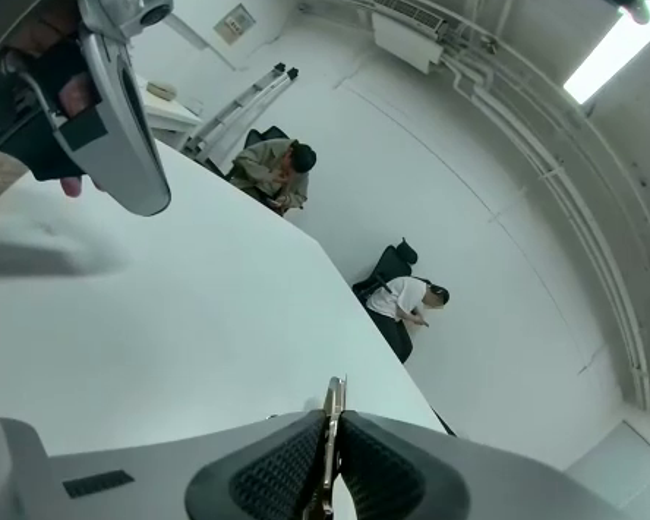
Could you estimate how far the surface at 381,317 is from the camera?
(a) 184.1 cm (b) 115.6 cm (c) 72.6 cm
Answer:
a
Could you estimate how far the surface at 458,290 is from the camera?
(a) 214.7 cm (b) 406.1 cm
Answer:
a
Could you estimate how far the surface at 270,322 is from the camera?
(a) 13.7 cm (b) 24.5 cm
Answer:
b
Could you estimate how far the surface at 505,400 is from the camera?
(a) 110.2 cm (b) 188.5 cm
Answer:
b
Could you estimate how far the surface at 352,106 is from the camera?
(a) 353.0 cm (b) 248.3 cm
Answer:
b
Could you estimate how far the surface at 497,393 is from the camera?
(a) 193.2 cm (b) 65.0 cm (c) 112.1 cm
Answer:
a
